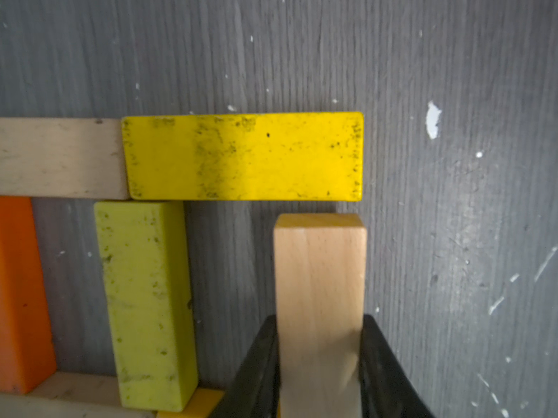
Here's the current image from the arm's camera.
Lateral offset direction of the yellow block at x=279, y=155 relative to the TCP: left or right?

Left.

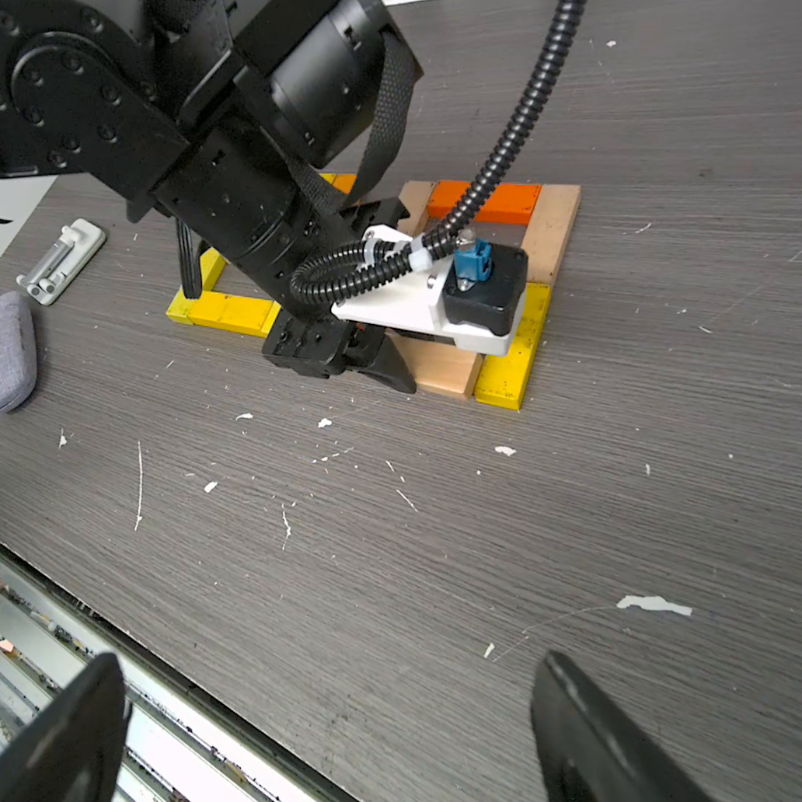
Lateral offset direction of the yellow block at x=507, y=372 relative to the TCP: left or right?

Right.

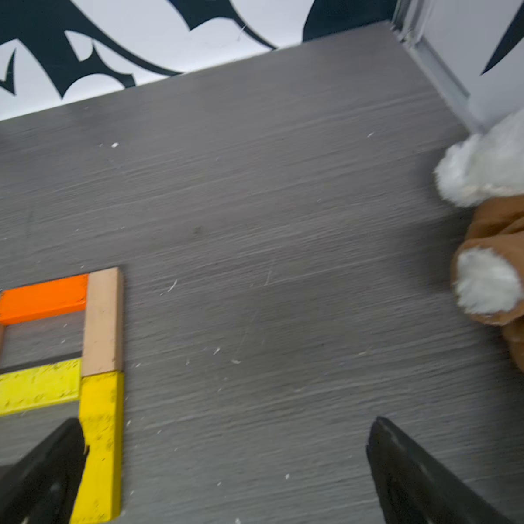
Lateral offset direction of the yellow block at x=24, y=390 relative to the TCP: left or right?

Left.

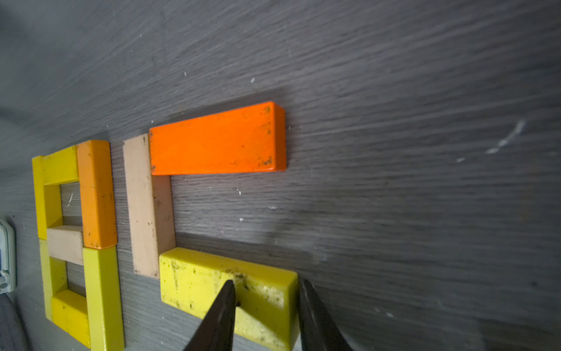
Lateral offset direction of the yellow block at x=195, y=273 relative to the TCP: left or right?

Left.

